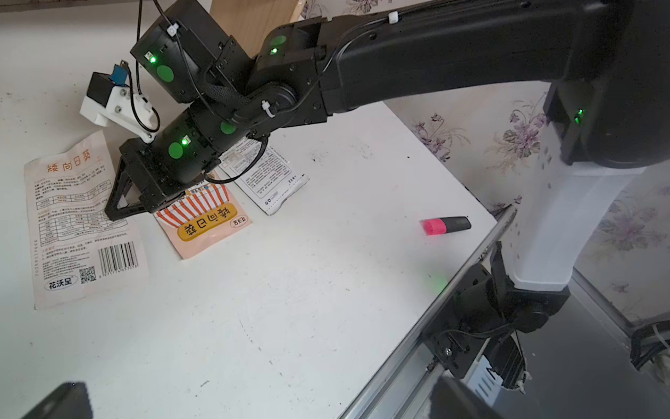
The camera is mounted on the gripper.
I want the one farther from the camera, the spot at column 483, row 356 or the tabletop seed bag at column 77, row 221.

The spot at column 483, row 356

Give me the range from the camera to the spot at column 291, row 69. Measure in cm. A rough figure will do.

Roughly 27 centimetres

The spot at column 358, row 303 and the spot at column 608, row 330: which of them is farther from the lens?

The spot at column 608, row 330

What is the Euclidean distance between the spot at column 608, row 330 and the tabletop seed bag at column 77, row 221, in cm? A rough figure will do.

Roughly 88 centimetres

